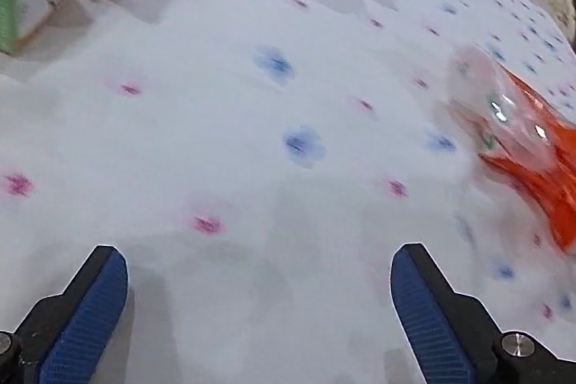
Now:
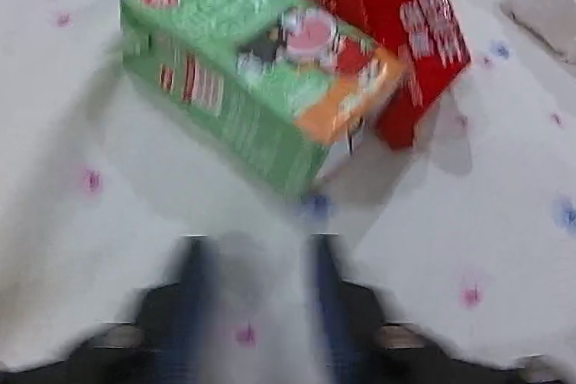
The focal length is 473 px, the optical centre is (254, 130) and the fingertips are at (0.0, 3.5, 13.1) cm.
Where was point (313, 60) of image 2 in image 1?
out of view
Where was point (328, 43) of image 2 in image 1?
out of view
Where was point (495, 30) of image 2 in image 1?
out of view
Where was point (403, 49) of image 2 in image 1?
out of view
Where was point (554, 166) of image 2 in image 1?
[276, 29]
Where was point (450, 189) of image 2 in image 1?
[139, 26]
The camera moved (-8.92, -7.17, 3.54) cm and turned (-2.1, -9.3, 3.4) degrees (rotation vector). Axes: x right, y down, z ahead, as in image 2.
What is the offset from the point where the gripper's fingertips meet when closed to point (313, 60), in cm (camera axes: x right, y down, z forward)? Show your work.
Same point in image 1: out of view, so can't triangulate
Estimated depth ≈ 13.9 cm
Right of the camera = (x - centre x) * depth / focal length = (313 - 254) * 13.9 / 473 = 1.7 cm
Down from the camera = (y - centre y) * depth / focal length = (60 - 130) * 13.9 / 473 = -2.1 cm
Offset = (right, down, depth) - fingertips = (1.7, -2.1, 13.9) - (0.0, 3.5, 13.1) = (1.7, -5.6, 0.8) cm
Would closing now pinch that exact spot? no
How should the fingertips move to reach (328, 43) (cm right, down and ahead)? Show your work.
Same point in image 1: out of view, so can't triangulate
Estimated depth ≈ 14.5 cm
Right of the camera = (x - centre x) * depth / focal length = (328 - 254) * 14.5 / 473 = 2.3 cm
Down from the camera = (y - centre y) * depth / focal length = (43 - 130) * 14.5 / 473 = -2.7 cm
Offset = (right, down, depth) - fingertips = (2.3, -2.7, 14.5) - (0.0, 3.5, 13.1) = (2.3, -6.2, 1.4) cm
Would closing now pinch that exact spot? no
